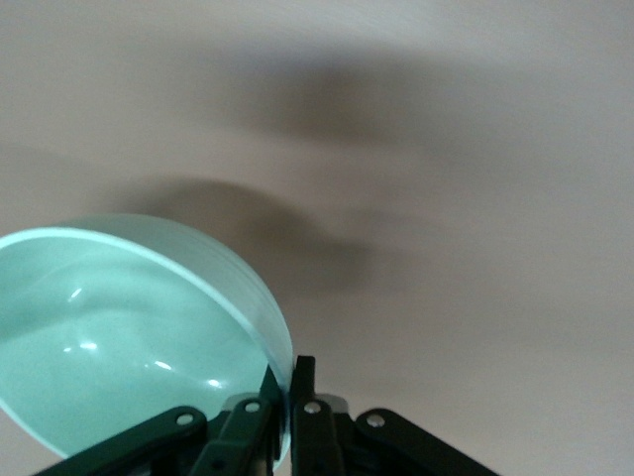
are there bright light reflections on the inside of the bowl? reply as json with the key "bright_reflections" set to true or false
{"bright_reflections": true}
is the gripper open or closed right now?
closed on the rim
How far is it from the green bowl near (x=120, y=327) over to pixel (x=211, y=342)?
0.043 m
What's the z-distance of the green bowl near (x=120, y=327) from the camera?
0.182 m
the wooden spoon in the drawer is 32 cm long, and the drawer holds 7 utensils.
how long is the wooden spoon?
the wooden spoon is 32 cm long.
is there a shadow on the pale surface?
yes, there's a dark, soft shadow on the pale surface.
